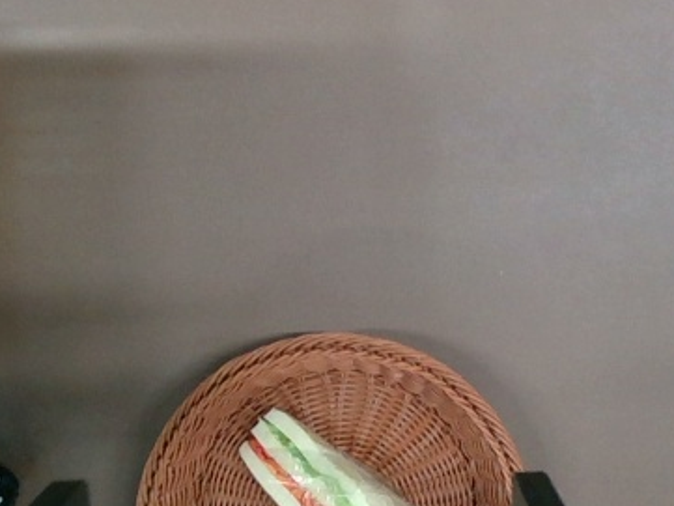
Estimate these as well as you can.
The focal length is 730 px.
> Where in the image do you see the sandwich, and how far from the camera (in metres)?
<331, 497>, 0.498 meters
